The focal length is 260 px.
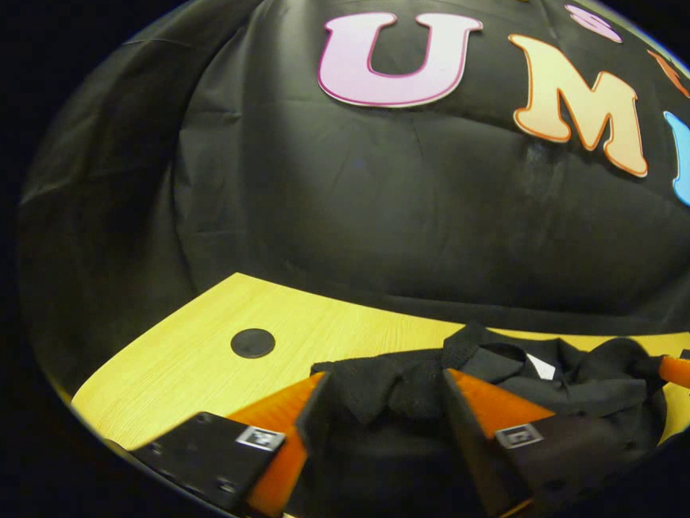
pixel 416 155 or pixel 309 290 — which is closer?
pixel 416 155

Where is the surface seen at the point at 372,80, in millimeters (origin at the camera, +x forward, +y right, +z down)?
(321, 29, -340)

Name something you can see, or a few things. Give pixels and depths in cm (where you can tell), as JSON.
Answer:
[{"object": "round dark grommet", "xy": [253, 342], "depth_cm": 24.1}, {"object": "garment", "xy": [515, 386]}, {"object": "yellow wooden table", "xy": [197, 363], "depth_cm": 19.4}]

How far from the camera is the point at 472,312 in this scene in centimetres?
38.7

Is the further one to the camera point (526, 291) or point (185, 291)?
point (185, 291)

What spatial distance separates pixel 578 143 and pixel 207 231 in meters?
0.809

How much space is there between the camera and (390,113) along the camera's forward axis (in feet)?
1.085

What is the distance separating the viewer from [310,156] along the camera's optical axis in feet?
1.321

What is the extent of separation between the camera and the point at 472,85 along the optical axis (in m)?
0.267

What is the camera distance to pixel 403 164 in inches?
13.72

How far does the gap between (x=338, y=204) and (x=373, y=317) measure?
0.216m

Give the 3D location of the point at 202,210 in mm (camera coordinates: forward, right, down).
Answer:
(542, -361, -132)

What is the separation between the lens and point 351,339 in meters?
0.262

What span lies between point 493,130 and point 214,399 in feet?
1.638

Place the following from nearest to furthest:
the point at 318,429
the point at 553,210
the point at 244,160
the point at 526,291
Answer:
the point at 318,429, the point at 553,210, the point at 526,291, the point at 244,160

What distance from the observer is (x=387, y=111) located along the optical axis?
331 millimetres

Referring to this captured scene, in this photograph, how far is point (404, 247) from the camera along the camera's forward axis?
15.25 inches

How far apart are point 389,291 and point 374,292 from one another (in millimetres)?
27
